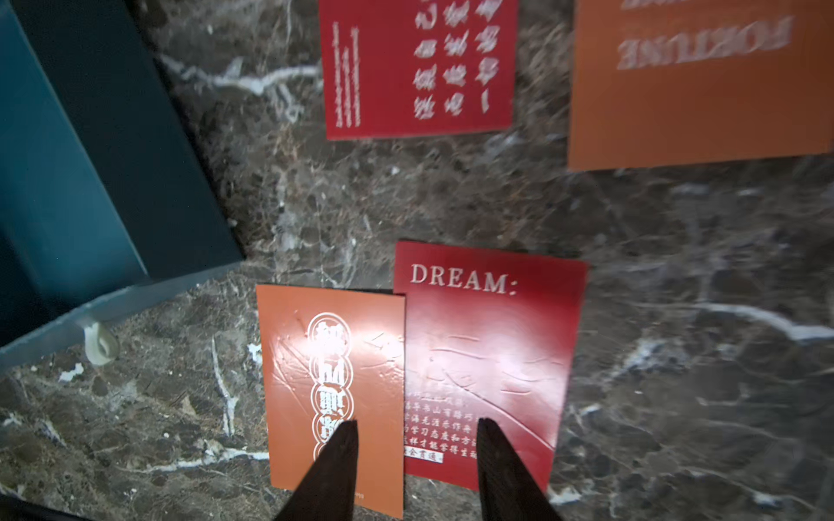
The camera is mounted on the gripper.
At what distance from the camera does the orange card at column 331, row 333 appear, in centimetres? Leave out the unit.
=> 18.4
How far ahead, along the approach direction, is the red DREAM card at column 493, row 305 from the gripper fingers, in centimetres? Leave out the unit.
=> 7.3
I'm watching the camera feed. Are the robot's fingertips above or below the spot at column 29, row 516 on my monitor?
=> above
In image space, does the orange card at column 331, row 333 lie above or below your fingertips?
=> above
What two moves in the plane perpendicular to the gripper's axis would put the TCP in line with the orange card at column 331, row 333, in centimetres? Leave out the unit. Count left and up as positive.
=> 5.2, -2.9
